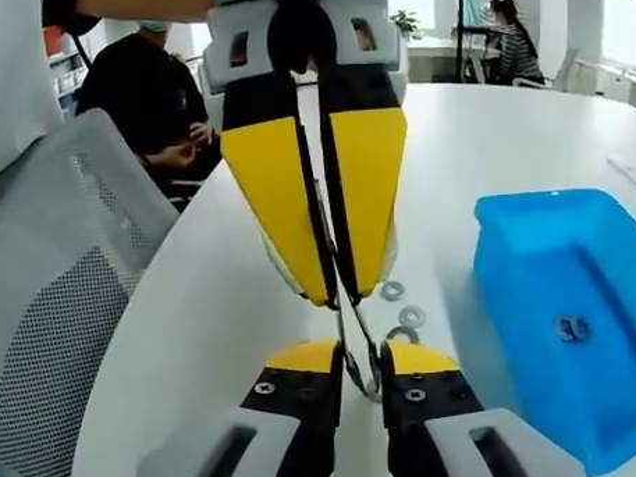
Question: Give me the direct distance from point 401,260 to point 124,143. Use millimetres. Leave out the unit.
Answer: 299

Question: Give me the direct distance from point 281,324 to point 582,145. Use millimetres. Leave out the unit.
Answer: 480

Question: Give me the direct distance from point 248,180 to point 461,86. Use millimetres. Leave out the unit.
Answer: 719

Question: i need the depth for point 281,324
Use millimetres. Leave out the unit.
Answer: 181

Question: Which one is less deep in the scene, point 582,145 or point 248,180?
Answer: point 248,180

